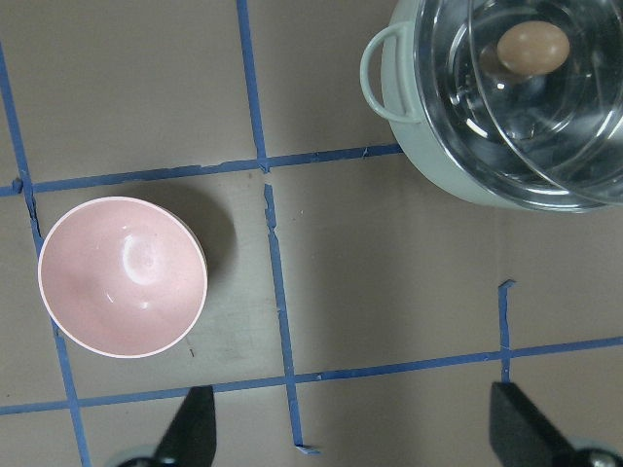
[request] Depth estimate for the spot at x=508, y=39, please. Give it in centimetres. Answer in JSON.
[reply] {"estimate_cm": 36.9}
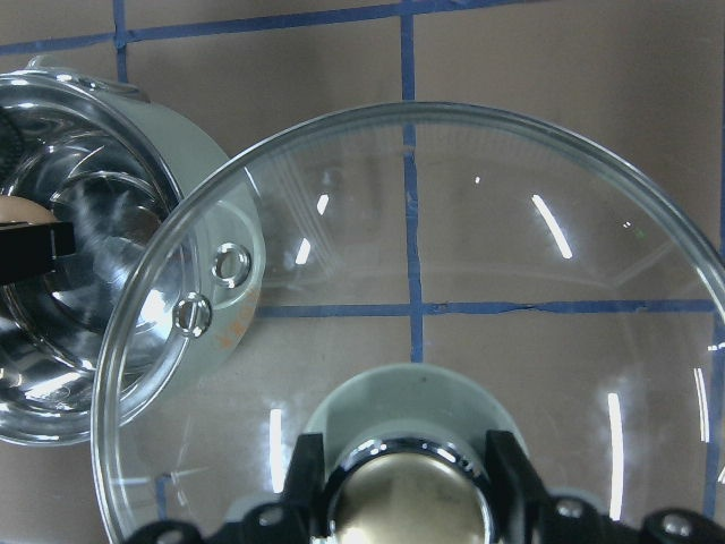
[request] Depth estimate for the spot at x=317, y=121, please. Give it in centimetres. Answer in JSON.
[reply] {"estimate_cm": 19.7}
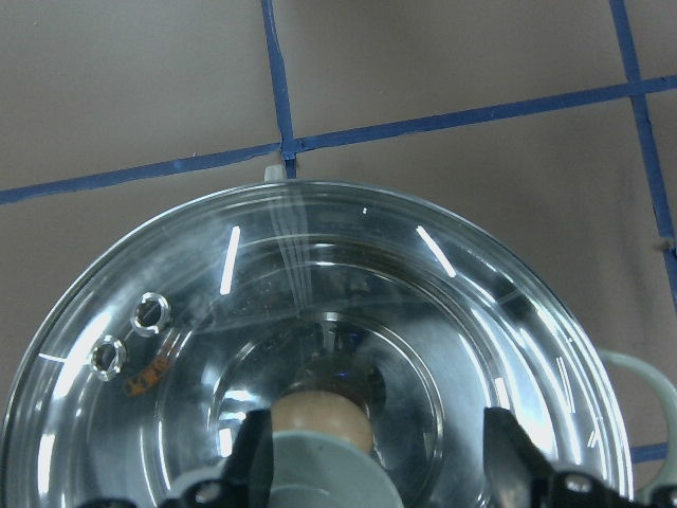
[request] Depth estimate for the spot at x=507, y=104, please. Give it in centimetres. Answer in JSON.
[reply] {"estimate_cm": 33.3}
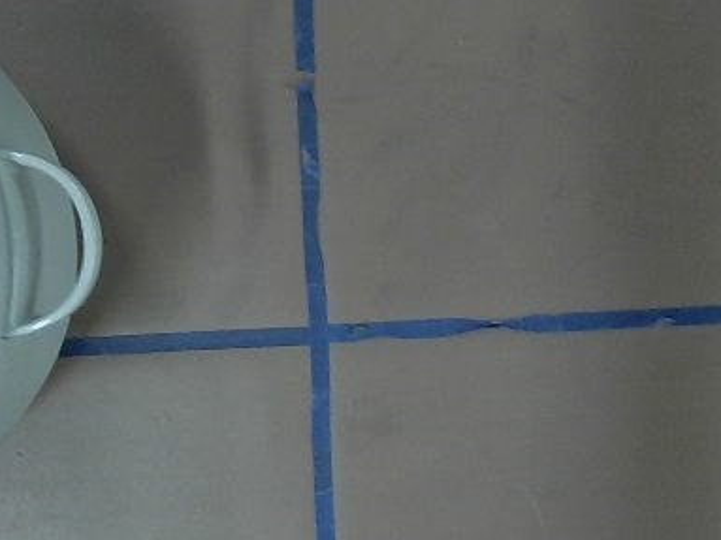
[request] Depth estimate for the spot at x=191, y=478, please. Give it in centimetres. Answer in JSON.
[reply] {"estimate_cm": 44.8}
